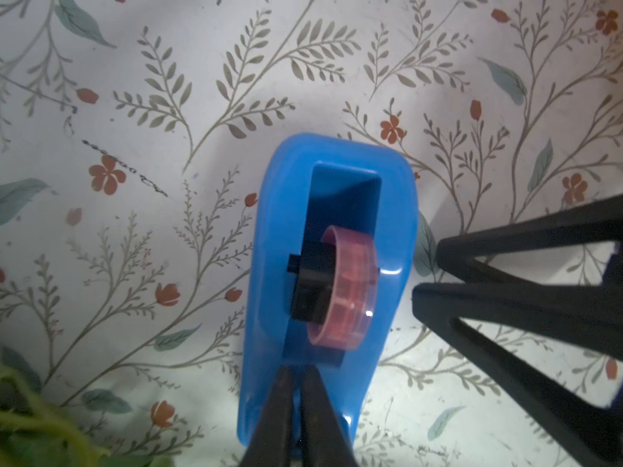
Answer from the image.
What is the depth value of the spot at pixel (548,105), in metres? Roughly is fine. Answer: 0.13 metres
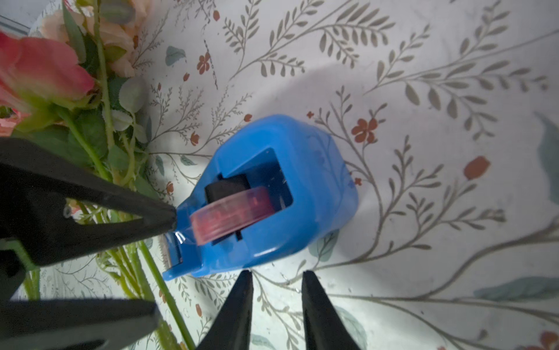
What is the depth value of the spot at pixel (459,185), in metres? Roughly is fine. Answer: 0.09 metres
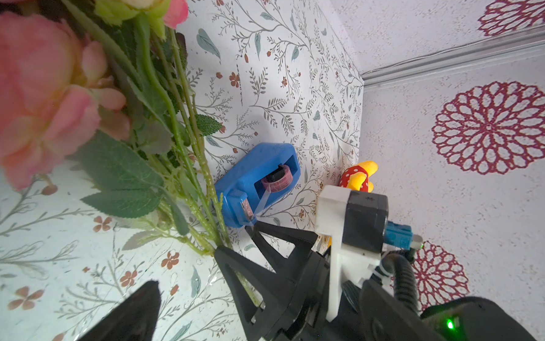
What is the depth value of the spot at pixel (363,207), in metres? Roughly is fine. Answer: 0.13 metres
